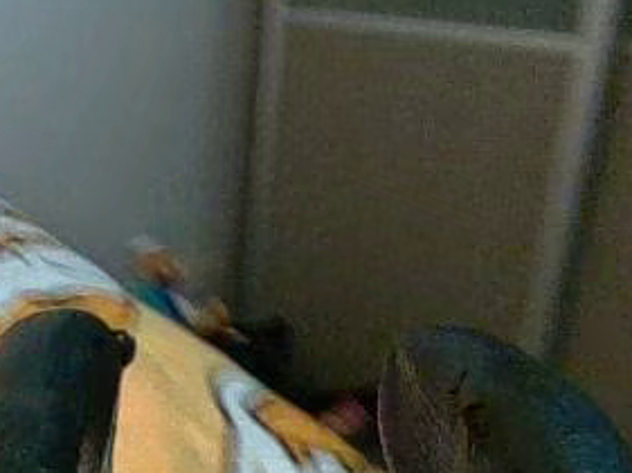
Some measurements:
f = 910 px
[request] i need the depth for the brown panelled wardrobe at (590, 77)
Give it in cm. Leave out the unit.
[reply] 103.5
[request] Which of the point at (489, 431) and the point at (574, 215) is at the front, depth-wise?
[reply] point at (489, 431)
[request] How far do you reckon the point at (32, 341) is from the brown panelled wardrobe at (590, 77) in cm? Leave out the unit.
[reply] 101.8
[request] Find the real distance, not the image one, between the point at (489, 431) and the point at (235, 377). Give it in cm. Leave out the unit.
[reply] 52.3
